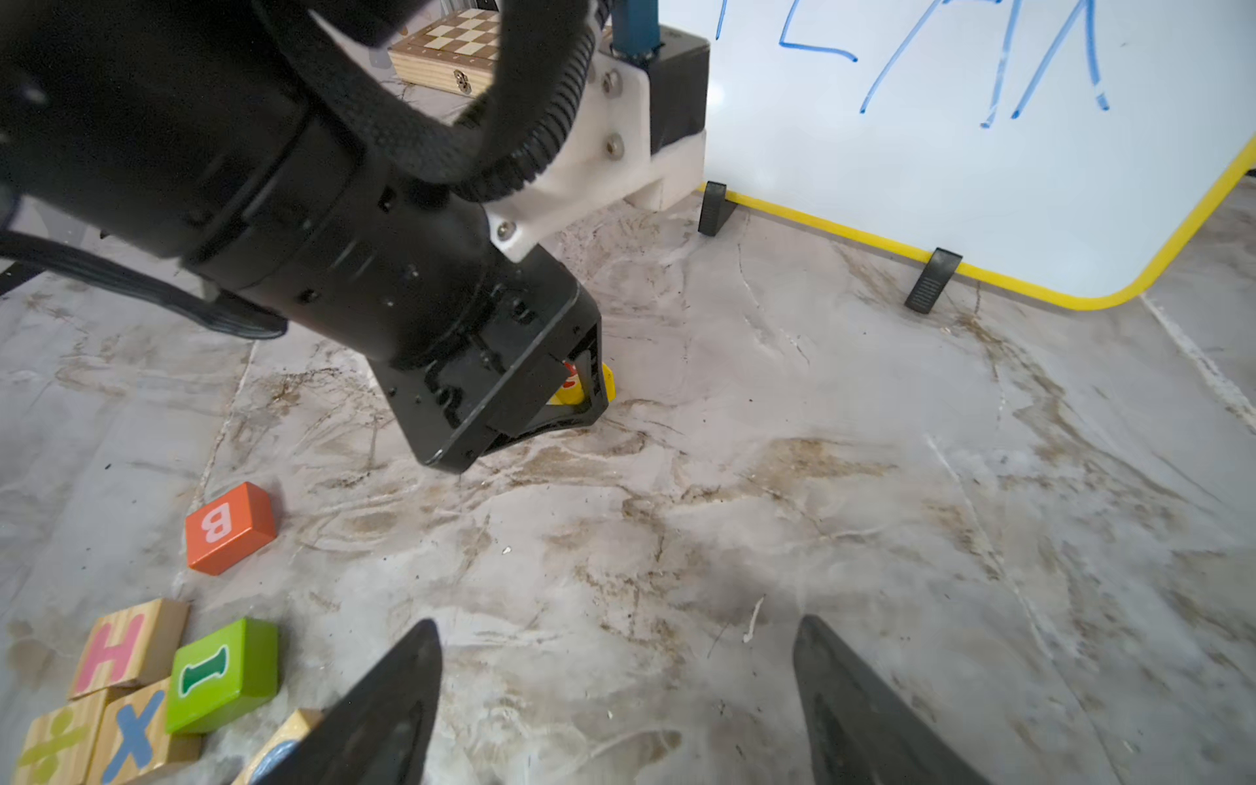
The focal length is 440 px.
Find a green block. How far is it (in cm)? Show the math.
Location: (224, 677)
Edge pixels: (202, 638), (240, 716)
Span in the image = √((240 - 202)² + (716 - 638)²) = 87 px
Actual span ≈ 3.3 cm
Depth = focal length × actual span / span in the image = 440 × 3.3 / 87 = 16.7 cm
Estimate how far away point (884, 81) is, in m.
0.228
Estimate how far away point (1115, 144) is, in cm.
19.0
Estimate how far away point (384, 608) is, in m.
0.196
